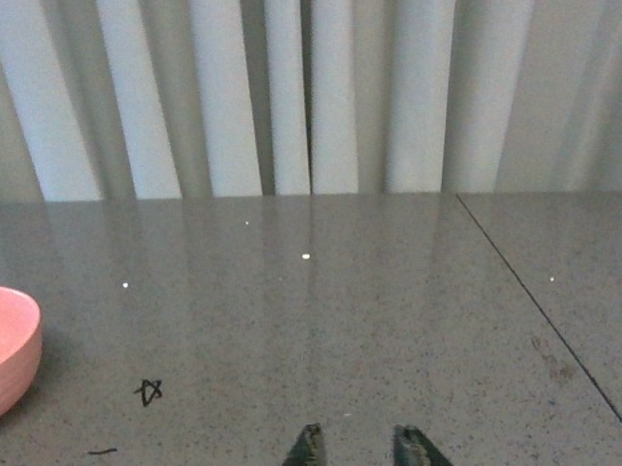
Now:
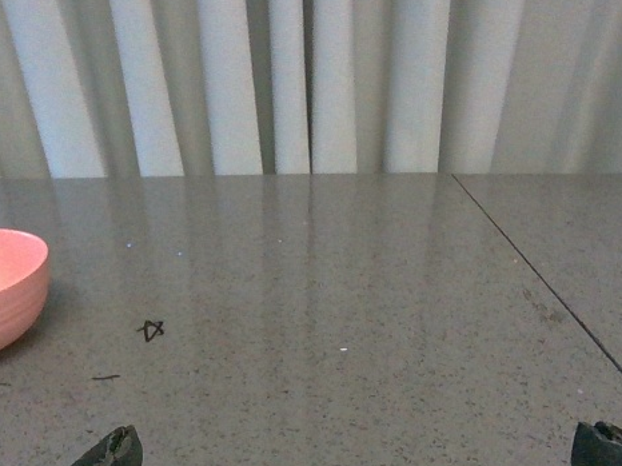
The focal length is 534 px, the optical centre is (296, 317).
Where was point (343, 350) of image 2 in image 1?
[347, 415]
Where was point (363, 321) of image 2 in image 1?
[367, 378]
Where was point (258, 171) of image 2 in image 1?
[257, 192]
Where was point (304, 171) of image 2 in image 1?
[305, 191]
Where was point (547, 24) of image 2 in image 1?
[555, 39]
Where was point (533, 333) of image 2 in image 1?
[543, 392]
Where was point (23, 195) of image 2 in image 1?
[16, 222]
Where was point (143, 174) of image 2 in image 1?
[139, 196]
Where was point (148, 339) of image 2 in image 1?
[146, 403]
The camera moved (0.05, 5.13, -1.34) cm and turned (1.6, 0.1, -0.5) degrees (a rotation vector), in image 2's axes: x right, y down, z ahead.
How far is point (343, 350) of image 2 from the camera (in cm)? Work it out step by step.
In image 1: (347, 415)
Lens distortion: small
Without the rotation = (347, 415) rotated by (-1.6, -0.1, 0.5) degrees = (345, 431)
Shift in y = 431 - 350 = 81 px
Pixels from centre = 431 - 317 = 114 px
Depth = (focal length × move down - pixels from centre × move ahead) / shift = (534 × 5.13 - 114 × (-1.34)) / 81 = (2739.42 - (-152.76)) / 81 = 2892.18 / 81 = 35.7 cm
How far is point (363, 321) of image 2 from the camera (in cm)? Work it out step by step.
In image 1: (367, 378)
Lens distortion: small
Without the rotation = (367, 378) rotated by (-1.6, -0.1, 0.5) degrees = (366, 394)
Shift in y = 394 - 321 = 73 px
Pixels from centre = 394 - 317 = 77 px
Depth = (focal length × move down - pixels from centre × move ahead) / shift = (534 × 5.13 - 77 × (-1.34)) / 73 = (2739.42 - (-103.18)) / 73 = 2842.6 / 73 = 38.9 cm
